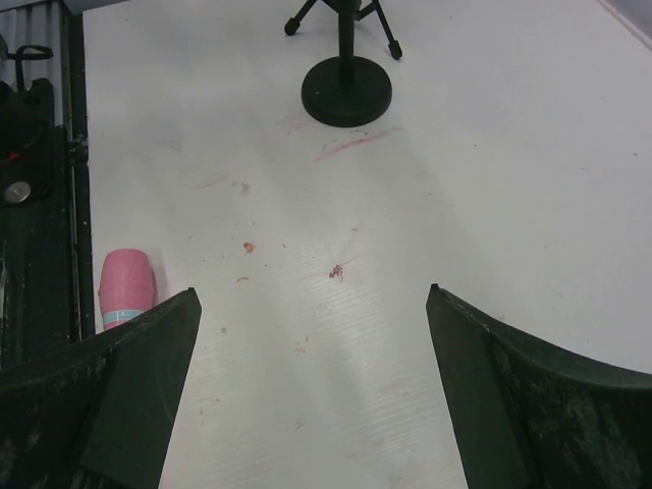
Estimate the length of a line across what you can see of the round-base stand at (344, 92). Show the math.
True span ≈ 10.7 cm
Endpoints: (302, 92), (391, 92)
Apparent span = 391 − 302 = 89 px
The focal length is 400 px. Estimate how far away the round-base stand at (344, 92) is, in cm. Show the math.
Distance from the camera = focal length × true span ÷ apparent span = 400 × 10.7 ÷ 89 = 48.1 cm
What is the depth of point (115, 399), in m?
0.091
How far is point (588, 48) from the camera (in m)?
0.509
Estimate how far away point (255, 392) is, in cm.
33.9
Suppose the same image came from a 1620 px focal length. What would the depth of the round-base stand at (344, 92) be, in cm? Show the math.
Distance from the camera = focal length × true span ÷ apparent span = 1620 × 10.7 ÷ 89 = 194.8 cm
